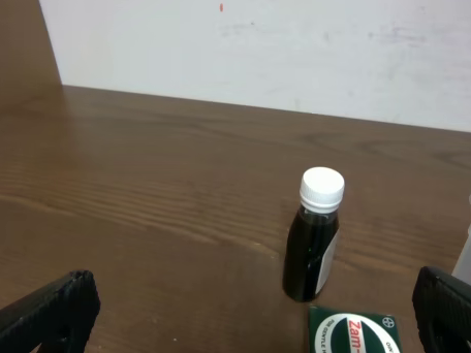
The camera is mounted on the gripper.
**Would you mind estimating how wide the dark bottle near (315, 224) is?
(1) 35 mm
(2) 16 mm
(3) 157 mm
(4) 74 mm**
1

